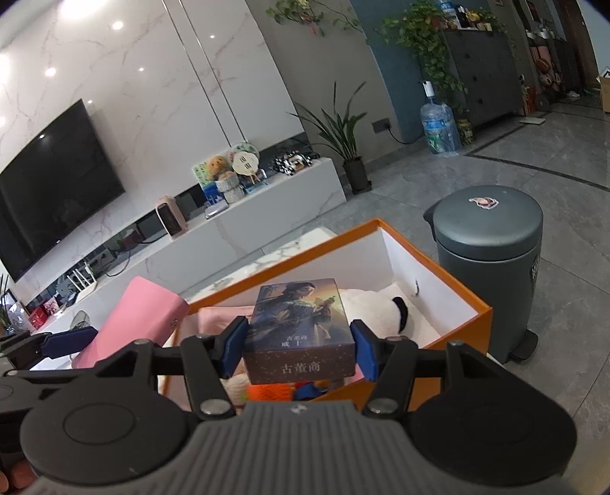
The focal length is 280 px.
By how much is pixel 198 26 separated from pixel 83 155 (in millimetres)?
1086

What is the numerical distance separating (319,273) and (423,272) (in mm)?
142

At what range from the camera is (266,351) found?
0.385 feet

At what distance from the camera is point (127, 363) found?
0.247 feet

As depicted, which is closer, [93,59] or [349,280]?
[349,280]

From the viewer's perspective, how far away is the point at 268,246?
1.709 m

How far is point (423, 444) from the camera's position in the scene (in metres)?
0.042

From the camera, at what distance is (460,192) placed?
0.560 m

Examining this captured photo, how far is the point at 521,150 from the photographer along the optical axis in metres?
1.504

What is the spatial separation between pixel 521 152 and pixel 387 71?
3.887ft

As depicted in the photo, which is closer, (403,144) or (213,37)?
(213,37)

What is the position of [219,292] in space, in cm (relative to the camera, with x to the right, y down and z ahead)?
(-10.6, 4.7, 36.2)

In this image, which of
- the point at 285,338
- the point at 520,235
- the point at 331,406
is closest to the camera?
the point at 331,406

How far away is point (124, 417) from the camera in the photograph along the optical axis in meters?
0.045

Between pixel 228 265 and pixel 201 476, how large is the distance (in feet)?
5.600

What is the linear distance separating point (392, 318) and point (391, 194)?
1524 millimetres

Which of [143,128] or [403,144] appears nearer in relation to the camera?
[143,128]

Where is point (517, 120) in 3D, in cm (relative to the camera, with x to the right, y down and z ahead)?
(220.2, -137.8, 202.1)

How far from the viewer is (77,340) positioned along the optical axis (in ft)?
0.547

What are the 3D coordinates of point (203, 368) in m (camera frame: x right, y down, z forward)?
(-0.028, 0.033, 0.076)

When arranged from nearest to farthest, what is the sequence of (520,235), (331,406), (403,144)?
(331,406) < (520,235) < (403,144)

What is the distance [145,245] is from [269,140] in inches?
41.80

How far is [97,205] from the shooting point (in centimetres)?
141.4
